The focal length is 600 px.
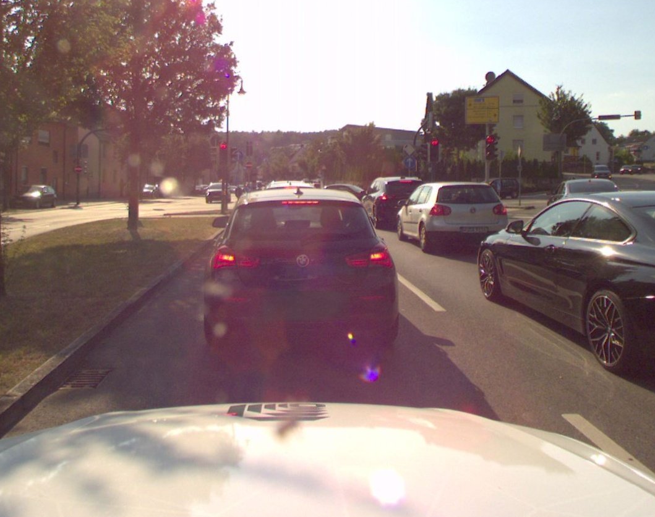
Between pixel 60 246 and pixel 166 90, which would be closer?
pixel 60 246

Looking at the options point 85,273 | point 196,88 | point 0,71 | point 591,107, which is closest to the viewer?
point 0,71

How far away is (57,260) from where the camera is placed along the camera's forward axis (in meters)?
10.4

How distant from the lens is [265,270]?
199 inches

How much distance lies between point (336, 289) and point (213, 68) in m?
12.4

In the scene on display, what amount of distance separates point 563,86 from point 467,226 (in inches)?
2109

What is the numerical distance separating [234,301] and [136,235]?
11.5m

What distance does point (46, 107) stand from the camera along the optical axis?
264 inches

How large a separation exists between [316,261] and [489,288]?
349cm

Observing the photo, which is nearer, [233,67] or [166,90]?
[166,90]

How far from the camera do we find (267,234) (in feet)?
16.6

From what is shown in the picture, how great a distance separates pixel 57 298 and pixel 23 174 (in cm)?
4189

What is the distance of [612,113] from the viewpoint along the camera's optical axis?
52.5 meters

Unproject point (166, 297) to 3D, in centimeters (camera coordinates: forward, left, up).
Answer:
(787, 216, -49)

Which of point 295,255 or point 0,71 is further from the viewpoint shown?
point 0,71

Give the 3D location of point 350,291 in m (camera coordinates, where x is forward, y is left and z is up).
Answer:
(5.08, -0.15, -0.25)

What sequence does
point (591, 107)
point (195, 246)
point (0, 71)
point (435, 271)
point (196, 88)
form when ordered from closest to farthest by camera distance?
1. point (0, 71)
2. point (435, 271)
3. point (195, 246)
4. point (196, 88)
5. point (591, 107)

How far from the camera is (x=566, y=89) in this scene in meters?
59.2

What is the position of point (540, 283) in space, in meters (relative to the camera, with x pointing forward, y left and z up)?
(8.25, -2.71, -0.28)

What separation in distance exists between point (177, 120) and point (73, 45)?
11800mm

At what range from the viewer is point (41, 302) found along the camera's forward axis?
673cm

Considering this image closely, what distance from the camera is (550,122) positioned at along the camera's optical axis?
193ft

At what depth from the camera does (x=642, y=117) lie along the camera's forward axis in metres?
51.7
